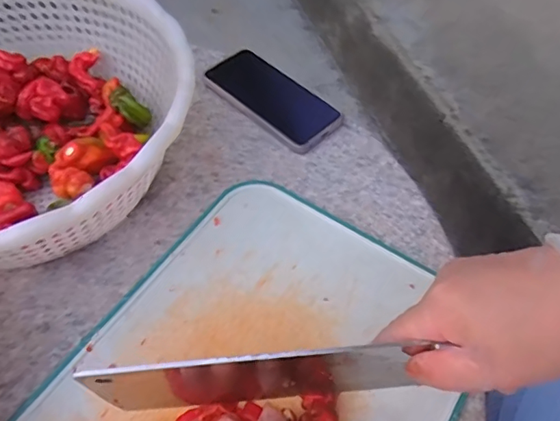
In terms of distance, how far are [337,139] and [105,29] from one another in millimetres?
272

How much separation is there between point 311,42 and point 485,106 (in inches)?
26.90

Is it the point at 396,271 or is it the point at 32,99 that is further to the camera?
the point at 32,99

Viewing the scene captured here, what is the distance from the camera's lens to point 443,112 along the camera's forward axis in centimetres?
108.6

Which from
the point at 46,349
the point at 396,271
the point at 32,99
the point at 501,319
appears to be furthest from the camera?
the point at 32,99

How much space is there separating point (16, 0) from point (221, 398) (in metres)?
0.453

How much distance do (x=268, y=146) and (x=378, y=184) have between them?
12.2 cm

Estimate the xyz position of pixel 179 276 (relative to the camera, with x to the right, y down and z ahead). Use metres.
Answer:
(-0.088, 0.058, 0.452)

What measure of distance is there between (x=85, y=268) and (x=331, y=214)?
0.231 metres

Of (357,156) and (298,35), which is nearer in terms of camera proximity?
(357,156)

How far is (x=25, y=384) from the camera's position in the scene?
399 millimetres

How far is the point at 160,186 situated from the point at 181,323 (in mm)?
150

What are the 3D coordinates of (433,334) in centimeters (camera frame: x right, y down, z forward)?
(8.4, 6.8, 28.4)

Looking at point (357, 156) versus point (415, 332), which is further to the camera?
point (357, 156)

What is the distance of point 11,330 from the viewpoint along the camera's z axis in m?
0.427

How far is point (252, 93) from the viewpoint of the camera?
579mm

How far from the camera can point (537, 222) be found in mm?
944

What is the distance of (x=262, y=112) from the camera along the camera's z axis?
0.561 meters

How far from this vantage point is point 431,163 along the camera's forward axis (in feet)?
3.854

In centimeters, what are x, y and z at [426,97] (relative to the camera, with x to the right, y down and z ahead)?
(31.6, -24.5, 111.6)

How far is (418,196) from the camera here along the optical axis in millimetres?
519

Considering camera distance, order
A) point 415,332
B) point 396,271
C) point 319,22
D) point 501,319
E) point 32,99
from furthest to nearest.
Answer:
1. point 319,22
2. point 32,99
3. point 396,271
4. point 415,332
5. point 501,319

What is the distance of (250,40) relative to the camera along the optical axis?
1636mm
